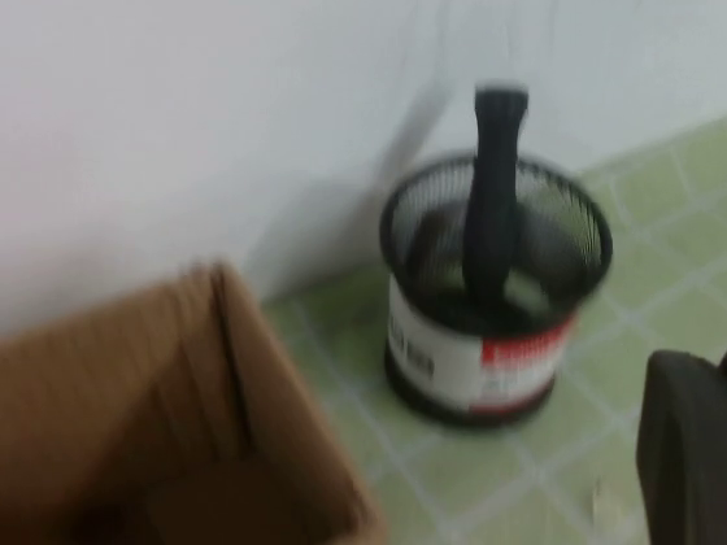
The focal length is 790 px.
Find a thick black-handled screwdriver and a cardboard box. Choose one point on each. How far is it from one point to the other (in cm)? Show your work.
Thick black-handled screwdriver: at (493, 182), depth ≈ 31.3 cm
Cardboard box: at (157, 415), depth ≈ 29.4 cm
Difference across the image ≈ 15.5 cm
Depth difference = 31.3 - 29.4 = 1.9 cm
Distance = sqrt(difference across the image^2 + depth difference^2) = sqrt(15.5^2 + 1.9^2) = 15.6 cm
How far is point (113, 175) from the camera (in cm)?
29.9
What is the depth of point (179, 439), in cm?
31.1
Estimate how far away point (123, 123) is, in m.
0.29
